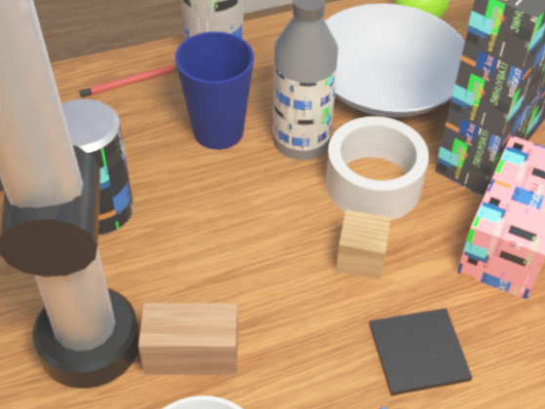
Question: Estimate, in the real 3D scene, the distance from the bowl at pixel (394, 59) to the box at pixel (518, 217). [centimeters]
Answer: 30.7 cm.

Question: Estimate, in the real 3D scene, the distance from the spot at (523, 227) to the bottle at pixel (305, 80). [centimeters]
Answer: 24.4 cm.

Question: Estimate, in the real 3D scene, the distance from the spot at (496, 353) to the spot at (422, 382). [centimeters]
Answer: 7.8 cm.

